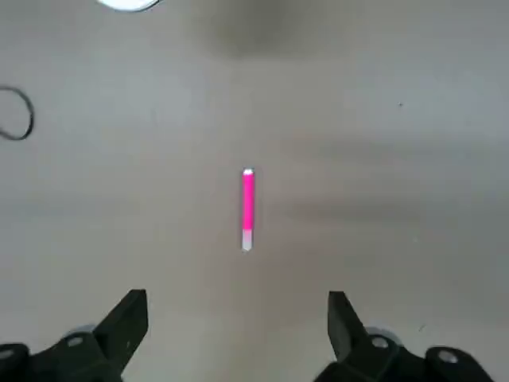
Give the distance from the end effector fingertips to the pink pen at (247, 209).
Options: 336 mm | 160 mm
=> 336 mm
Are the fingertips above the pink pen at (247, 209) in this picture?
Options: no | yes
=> no
